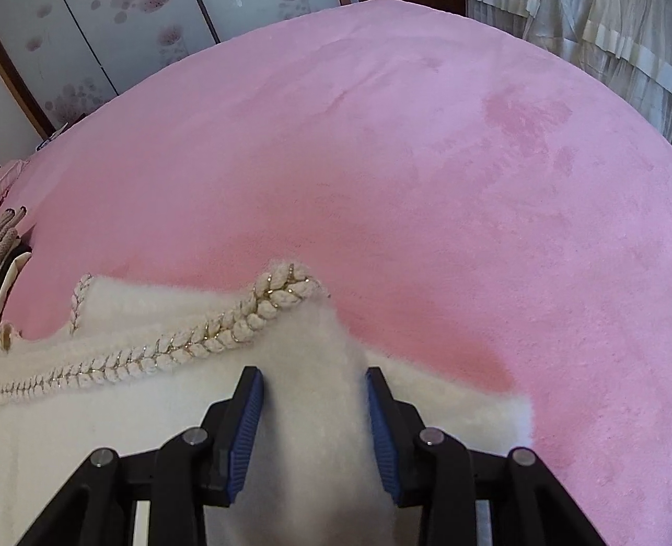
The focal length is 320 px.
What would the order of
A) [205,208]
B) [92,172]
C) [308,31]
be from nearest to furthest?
[205,208], [92,172], [308,31]

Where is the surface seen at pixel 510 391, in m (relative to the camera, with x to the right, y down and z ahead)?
(0.073, 0.047, 0.112)

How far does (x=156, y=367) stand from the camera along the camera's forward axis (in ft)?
0.416

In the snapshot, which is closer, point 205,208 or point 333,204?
point 333,204

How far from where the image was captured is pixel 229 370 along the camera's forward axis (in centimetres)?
12.2

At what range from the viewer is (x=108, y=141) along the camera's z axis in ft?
1.608

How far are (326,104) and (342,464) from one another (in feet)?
1.029

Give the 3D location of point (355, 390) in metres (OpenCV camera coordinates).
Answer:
(0.008, 0.043, 0.111)

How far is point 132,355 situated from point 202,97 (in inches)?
18.69

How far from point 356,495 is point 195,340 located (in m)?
0.092

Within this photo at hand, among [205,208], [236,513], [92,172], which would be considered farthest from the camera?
[92,172]

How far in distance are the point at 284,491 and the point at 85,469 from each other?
6.8cm

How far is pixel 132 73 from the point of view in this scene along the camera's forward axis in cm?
130.7

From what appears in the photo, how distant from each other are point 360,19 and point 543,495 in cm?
86.2

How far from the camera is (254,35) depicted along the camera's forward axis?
76.3cm

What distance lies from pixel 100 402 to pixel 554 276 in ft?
0.789

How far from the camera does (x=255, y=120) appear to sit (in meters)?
0.314

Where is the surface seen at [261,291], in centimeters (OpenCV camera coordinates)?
(-3.2, 0.8, 13.5)

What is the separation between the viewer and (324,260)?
17.4cm

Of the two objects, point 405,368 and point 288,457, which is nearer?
point 288,457

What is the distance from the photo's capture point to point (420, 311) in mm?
144

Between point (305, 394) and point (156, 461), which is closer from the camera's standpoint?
point (156, 461)

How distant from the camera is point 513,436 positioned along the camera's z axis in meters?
0.090
